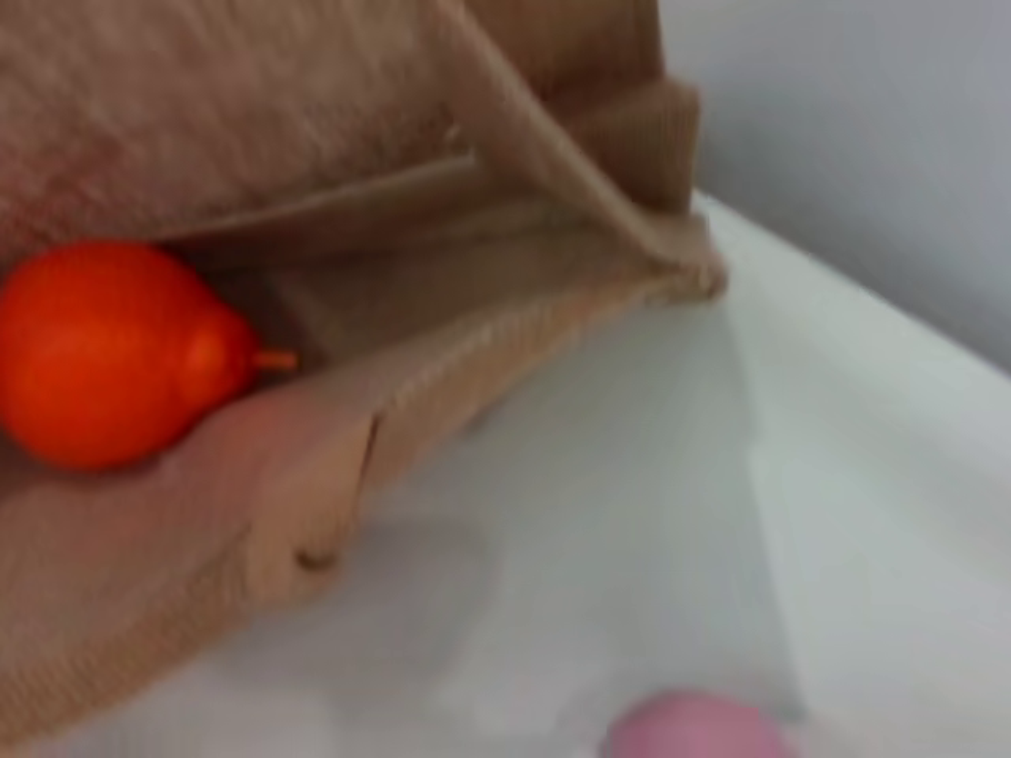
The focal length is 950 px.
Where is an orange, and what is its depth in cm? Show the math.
Position in the image: (103, 356)
Endpoints: (56, 249), (177, 438)
Apparent span = √((177 − 56)² + (438 − 249)²) = 224 px
Physical span ≈ 7.3 cm
Distance from the camera = focal length × physical span ÷ apparent span = 950 × 7.3 ÷ 224 = 31.0 cm
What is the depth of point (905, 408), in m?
0.345
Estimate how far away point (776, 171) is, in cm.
42.2
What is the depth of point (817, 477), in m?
0.328
